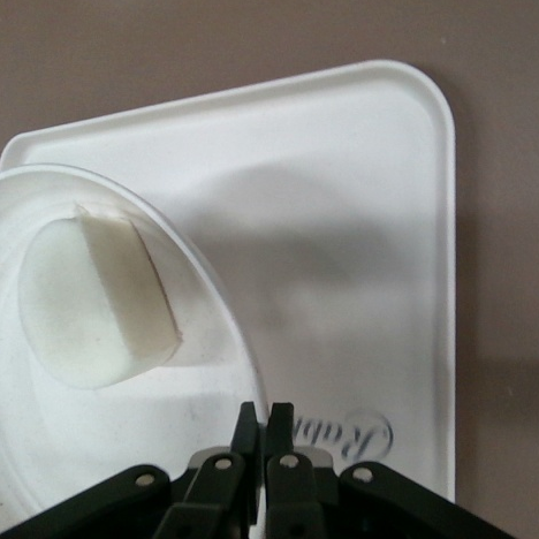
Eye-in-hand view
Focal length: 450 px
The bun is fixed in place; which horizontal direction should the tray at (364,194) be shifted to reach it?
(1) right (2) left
(2) left
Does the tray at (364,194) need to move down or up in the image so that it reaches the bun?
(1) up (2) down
(2) down
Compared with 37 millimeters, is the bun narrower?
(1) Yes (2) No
(2) No
